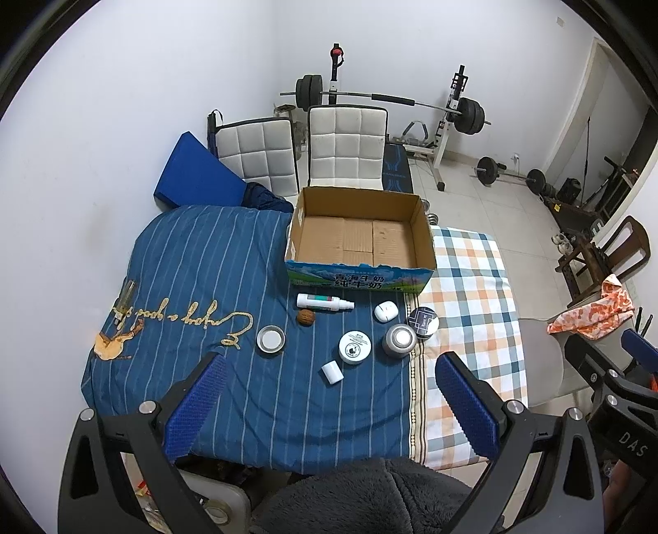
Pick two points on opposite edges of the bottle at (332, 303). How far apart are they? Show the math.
True span ≈ 13.5 cm
Edge pixels: (296, 300), (354, 306)
Span in pixels = √((354 − 296)² + (306 − 300)²) = 58 px
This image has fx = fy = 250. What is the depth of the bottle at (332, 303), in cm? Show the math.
Distance = focal length × true span / span in pixels = 250 × 13.5 / 58 = 58.2 cm
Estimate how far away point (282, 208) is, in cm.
113.7
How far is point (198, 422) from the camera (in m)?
0.08
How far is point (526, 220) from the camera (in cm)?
185.9
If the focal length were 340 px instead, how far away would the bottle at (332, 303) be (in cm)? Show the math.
Distance = focal length × true span / span in pixels = 340 × 13.5 / 58 = 79.1 cm
